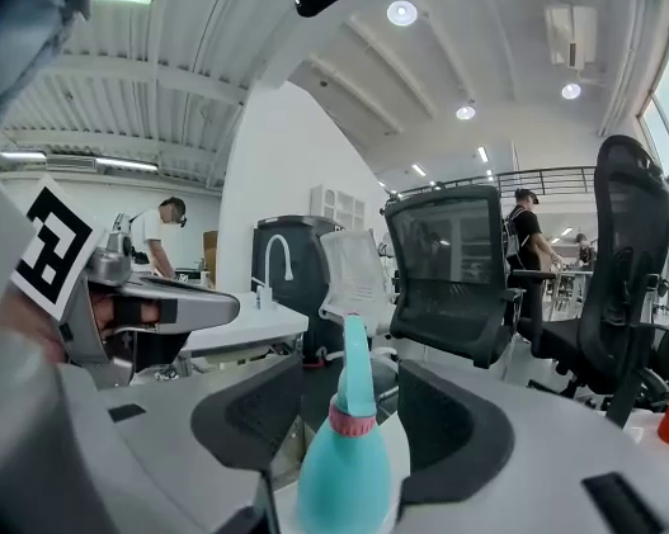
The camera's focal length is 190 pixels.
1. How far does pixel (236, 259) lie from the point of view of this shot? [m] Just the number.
1.367
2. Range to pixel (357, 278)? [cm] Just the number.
103.3
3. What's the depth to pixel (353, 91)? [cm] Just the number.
418.8
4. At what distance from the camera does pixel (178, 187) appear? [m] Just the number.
3.527
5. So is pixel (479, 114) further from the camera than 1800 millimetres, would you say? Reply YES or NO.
YES.
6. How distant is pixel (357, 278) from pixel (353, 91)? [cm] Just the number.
579.2
